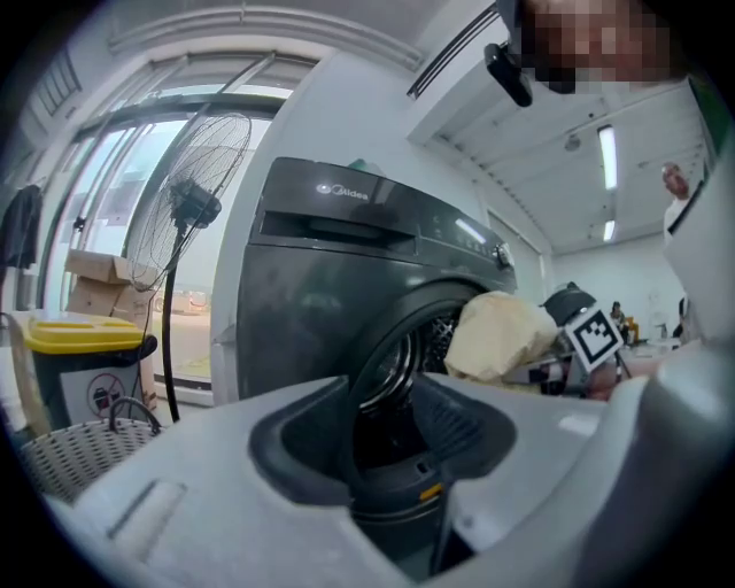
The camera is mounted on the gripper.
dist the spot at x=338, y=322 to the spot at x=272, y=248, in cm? 10.3 centimetres
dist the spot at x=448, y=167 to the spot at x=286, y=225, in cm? 227.9 centimetres
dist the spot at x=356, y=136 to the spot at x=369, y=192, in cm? 147.6 centimetres
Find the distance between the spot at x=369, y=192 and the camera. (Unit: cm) 21.6 centimetres
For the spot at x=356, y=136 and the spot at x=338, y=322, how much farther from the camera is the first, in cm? 96.1 centimetres
